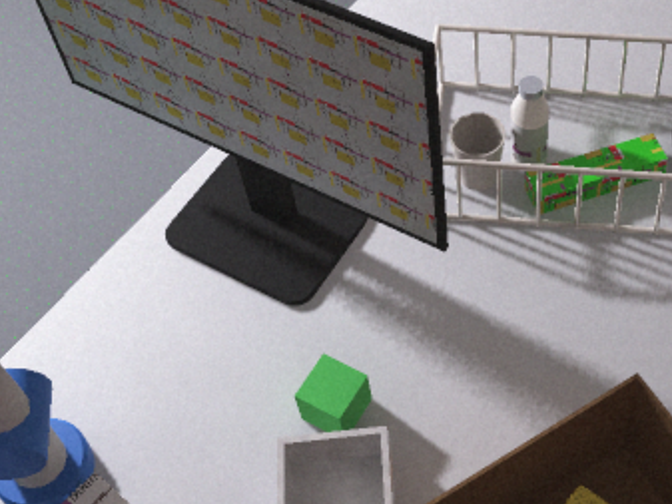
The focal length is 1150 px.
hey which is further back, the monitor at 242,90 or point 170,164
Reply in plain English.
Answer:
Of the two, the monitor at 242,90 and point 170,164, the farther is point 170,164.
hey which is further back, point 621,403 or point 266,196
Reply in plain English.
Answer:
Of the two, point 621,403 and point 266,196, the farther is point 266,196.
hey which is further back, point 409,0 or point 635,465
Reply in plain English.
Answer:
Of the two, point 409,0 and point 635,465, the farther is point 409,0.
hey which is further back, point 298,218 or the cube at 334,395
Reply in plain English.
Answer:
Of the two, point 298,218 and the cube at 334,395, the farther is point 298,218.
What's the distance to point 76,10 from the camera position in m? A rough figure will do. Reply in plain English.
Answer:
Along the camera's viewing axis, point 76,10 is 1.3 m out.
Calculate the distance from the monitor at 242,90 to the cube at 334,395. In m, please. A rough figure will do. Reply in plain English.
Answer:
distance from the monitor at 242,90 to the cube at 334,395 is roughly 0.3 m
